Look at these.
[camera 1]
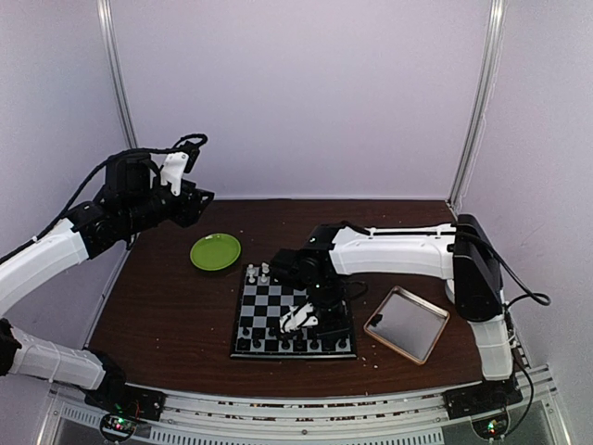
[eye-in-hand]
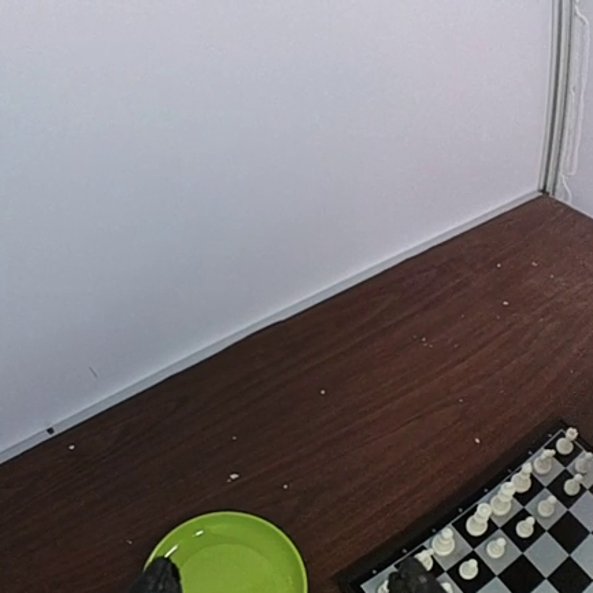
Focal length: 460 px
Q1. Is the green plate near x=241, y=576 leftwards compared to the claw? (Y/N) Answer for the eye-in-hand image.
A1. Y

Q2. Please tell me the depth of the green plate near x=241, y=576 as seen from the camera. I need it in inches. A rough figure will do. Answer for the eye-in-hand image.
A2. 15

